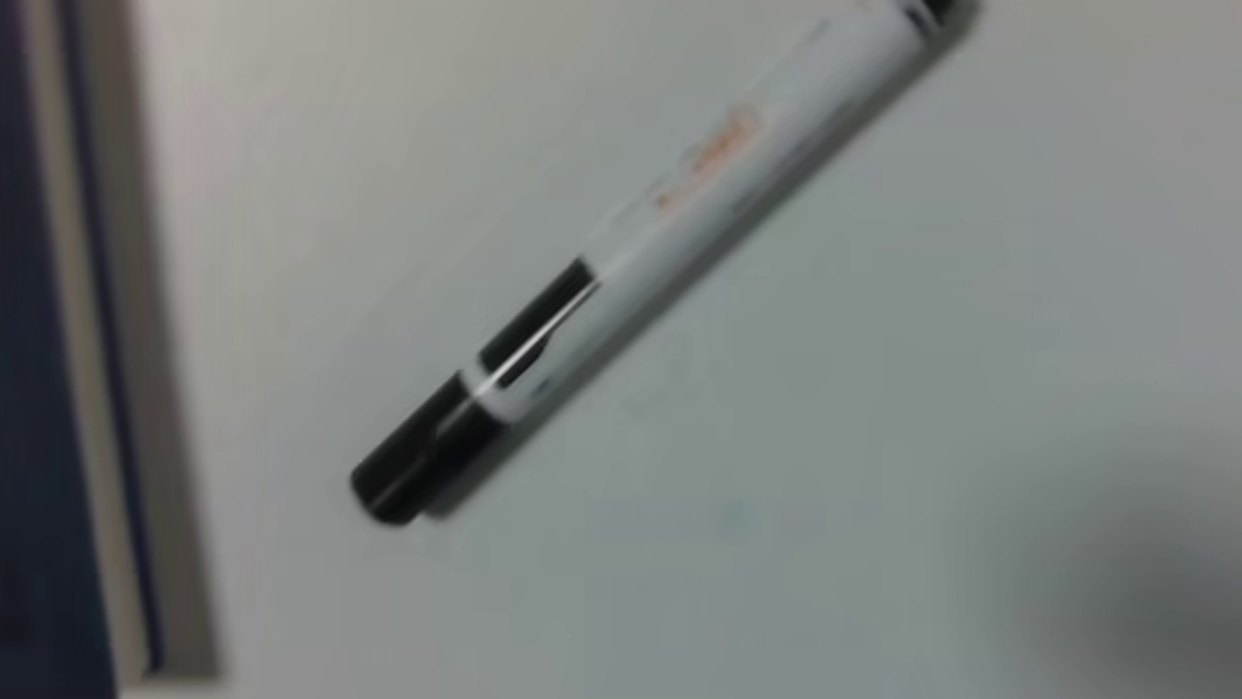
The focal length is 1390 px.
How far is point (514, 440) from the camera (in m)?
0.276
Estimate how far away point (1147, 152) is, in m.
0.261
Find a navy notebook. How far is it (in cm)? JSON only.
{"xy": [75, 623], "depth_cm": 26.8}
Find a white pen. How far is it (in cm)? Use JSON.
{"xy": [855, 54], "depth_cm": 24.7}
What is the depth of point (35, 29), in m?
0.250
